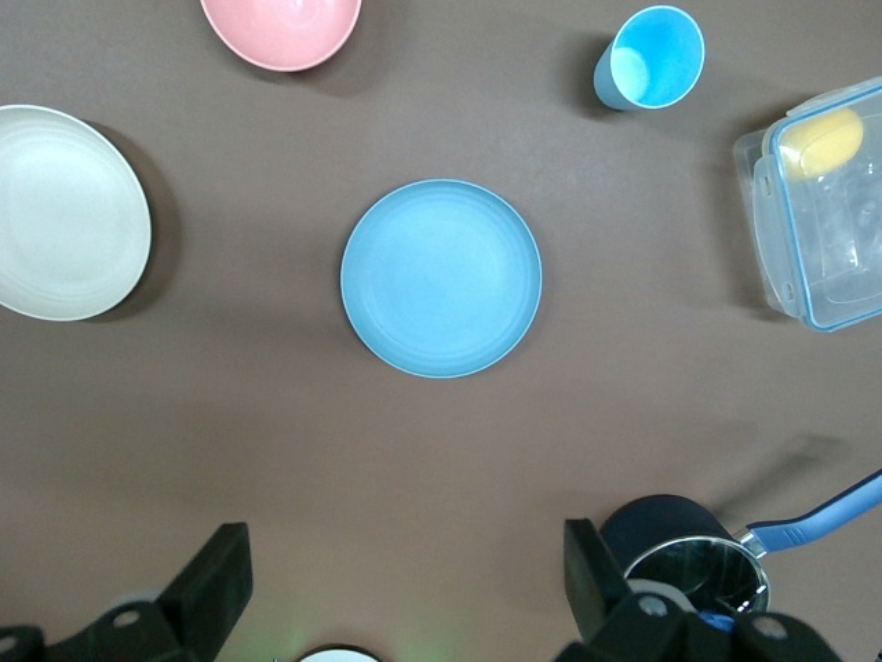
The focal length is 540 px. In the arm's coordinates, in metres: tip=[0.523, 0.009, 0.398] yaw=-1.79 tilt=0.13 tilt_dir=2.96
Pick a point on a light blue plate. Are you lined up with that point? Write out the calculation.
Light blue plate: at (441, 277)
Going straight down, the gripper lands at: (427, 294)
Error right in the image ≈ 0.015 m
Error up in the image ≈ 0.018 m
Image right, in the arm's axes = (cos(yaw), sin(yaw)) = (cos(-1.79), sin(-1.79)) = (-0.217, -0.976)
Image up, in the arm's axes = (-sin(yaw), cos(yaw)) = (0.976, -0.217)
Move = error right · image right + error up · image up = 0.015 · (-0.217, -0.976) + 0.018 · (0.976, -0.217) = (0.014, -0.019) m
Target = tip + move = (0.523, 0.009) + (0.014, -0.019) = (0.537, -0.010) m
Length of the move = √(0.014² + (-0.019)²) = 0.024 m
Lined up (within 0.02 m)? 0.024 ≥ 0.02, so no
